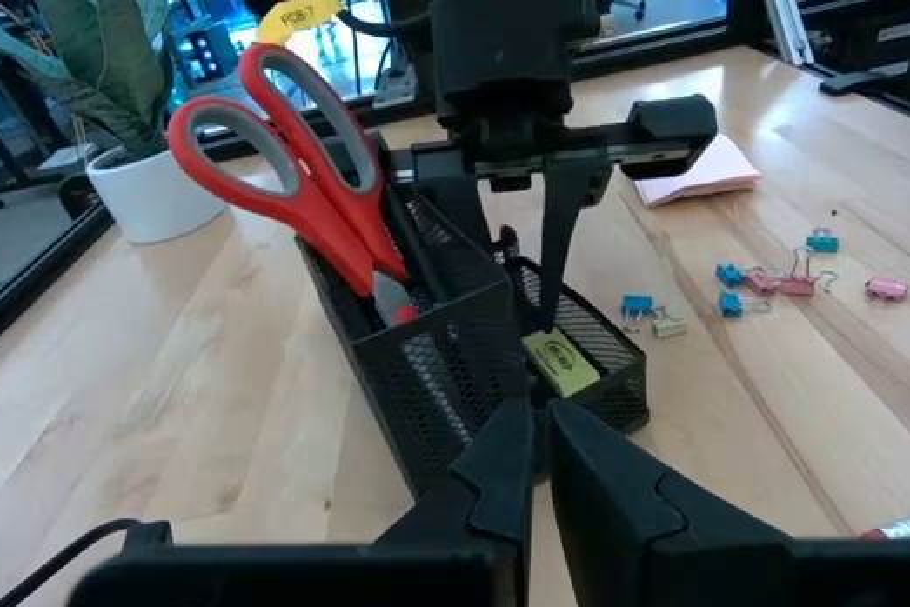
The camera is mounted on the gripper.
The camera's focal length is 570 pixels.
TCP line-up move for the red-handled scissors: left: 5.9 centimeters, up: 2.1 centimeters
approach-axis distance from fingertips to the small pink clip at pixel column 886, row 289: 17.1 centimeters
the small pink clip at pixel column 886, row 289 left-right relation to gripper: right
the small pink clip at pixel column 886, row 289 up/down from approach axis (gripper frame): down: 2.6 centimeters
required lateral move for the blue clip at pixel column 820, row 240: right
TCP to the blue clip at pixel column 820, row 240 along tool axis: 22.0 centimeters
